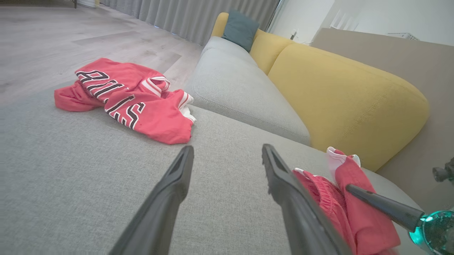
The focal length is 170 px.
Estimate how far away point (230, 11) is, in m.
2.472
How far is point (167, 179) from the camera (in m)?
0.079
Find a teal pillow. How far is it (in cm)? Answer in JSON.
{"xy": [242, 27], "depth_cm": 245.5}
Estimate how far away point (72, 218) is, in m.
0.159
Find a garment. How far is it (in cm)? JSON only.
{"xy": [122, 87], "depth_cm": 28.6}
